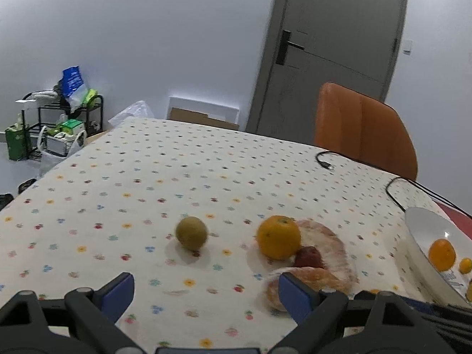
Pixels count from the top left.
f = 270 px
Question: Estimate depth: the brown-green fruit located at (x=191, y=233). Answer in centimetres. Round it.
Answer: 21 cm

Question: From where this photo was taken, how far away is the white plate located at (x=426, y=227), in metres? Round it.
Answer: 0.28 m

